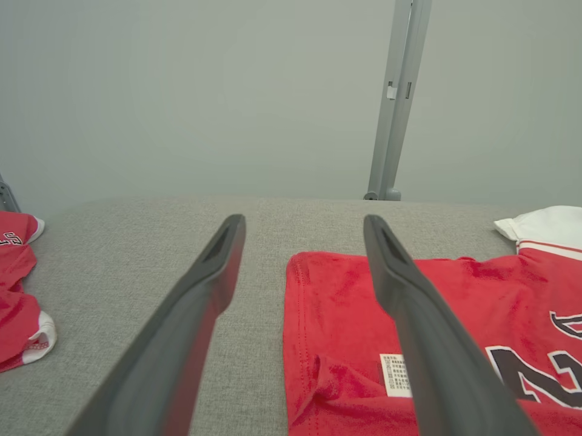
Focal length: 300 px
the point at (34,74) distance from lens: 0.625 m
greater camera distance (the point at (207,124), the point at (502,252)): the point at (207,124)
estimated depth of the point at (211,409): 0.189 m
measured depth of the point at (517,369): 0.204 m
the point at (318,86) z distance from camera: 0.627 m
